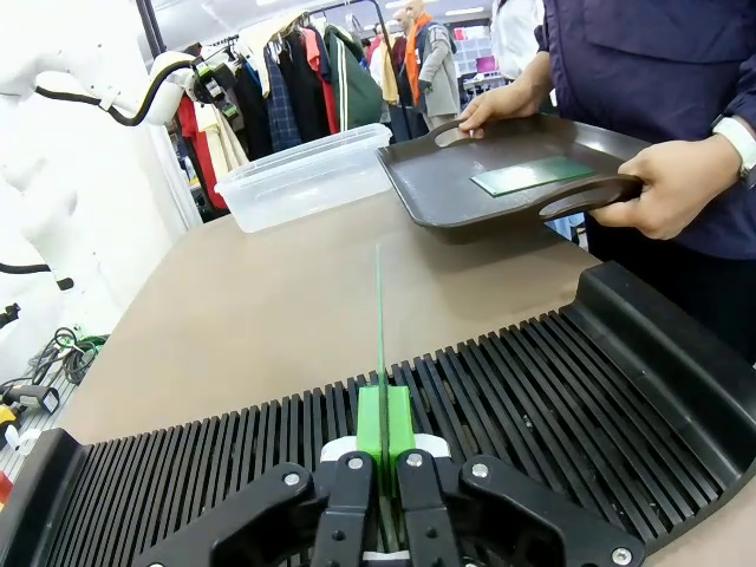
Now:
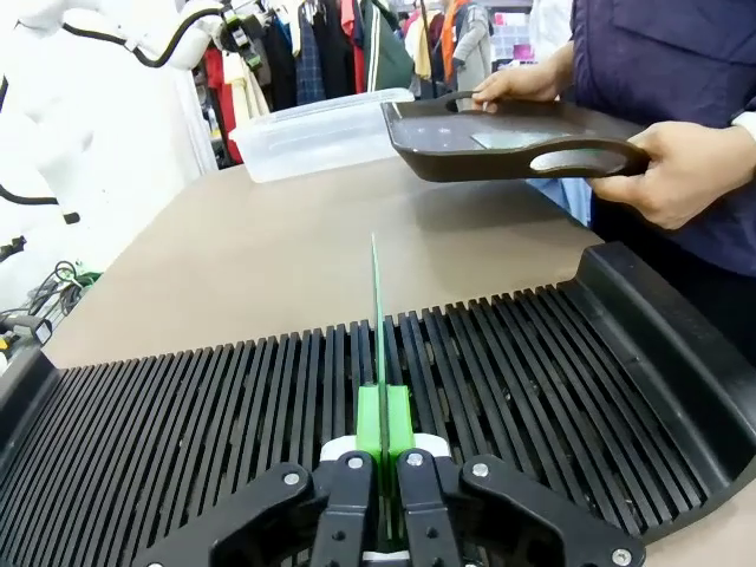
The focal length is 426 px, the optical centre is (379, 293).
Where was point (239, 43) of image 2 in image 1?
[213, 94]
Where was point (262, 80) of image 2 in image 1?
[236, 126]
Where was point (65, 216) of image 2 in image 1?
[59, 283]
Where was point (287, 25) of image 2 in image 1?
[256, 70]
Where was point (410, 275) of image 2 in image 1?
[417, 316]
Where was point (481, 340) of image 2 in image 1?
[496, 373]
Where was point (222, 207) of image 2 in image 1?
[217, 261]
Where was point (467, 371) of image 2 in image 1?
[488, 405]
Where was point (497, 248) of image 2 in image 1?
[496, 278]
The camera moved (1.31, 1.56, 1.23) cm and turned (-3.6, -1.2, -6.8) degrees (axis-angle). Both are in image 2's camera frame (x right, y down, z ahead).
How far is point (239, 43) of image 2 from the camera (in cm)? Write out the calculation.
Same point in image 1: (213, 94)
Lens distortion: too large to triangulate
Depth by eye ~ 69.4 cm
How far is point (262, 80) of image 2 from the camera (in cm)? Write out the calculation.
Same point in image 1: (236, 126)
Lens distortion: too large to triangulate
Depth by eye ~ 170.2 cm
